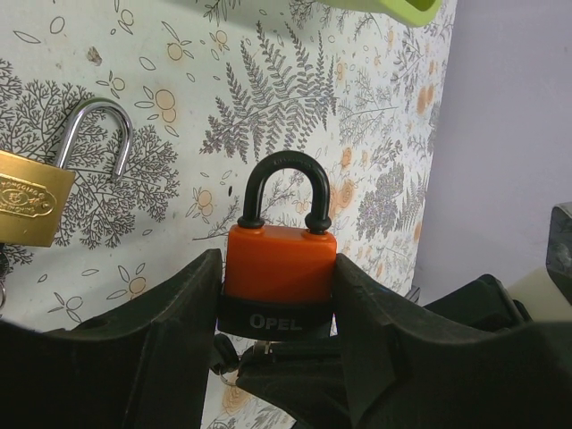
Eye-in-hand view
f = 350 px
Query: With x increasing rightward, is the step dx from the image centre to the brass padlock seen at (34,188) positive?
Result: no
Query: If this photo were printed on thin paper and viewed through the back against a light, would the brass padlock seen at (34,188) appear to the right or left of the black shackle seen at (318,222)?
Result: right
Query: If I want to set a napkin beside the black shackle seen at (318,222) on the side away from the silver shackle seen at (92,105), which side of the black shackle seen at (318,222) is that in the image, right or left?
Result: right
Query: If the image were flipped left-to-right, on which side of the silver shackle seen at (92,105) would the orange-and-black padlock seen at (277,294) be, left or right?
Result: left
